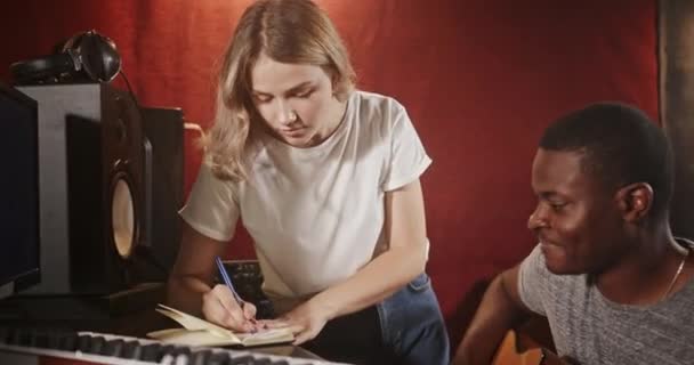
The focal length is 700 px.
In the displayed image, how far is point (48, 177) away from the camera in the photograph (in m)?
1.26

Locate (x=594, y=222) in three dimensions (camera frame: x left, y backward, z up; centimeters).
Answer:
(-35, -98, -6)

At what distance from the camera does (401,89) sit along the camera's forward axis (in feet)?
3.80

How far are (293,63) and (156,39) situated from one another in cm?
31

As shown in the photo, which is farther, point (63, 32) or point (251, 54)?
point (63, 32)

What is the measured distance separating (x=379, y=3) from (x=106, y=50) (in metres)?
0.53

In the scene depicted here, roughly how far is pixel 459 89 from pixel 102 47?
0.68 m

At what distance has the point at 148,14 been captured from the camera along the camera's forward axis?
1328 millimetres

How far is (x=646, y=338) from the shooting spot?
0.98 m

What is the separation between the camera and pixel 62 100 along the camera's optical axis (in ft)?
4.11

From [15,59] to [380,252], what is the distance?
877 mm

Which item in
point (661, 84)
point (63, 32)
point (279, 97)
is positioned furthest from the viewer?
point (63, 32)

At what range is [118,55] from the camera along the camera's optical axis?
1.33 meters

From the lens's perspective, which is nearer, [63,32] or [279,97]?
[279,97]

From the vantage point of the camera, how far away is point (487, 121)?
1102mm

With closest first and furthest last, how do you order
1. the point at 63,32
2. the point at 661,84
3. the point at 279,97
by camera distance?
the point at 661,84 → the point at 279,97 → the point at 63,32

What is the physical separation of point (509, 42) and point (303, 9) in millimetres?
348

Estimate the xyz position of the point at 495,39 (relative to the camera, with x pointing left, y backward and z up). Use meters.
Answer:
(-0.23, -1.10, 0.22)

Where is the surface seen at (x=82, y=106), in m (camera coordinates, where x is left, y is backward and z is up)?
(0.47, -1.24, 0.13)

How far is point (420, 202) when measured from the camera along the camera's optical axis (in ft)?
3.83

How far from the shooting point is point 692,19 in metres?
1.02

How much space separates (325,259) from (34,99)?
59cm

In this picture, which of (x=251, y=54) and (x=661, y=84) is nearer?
(x=661, y=84)
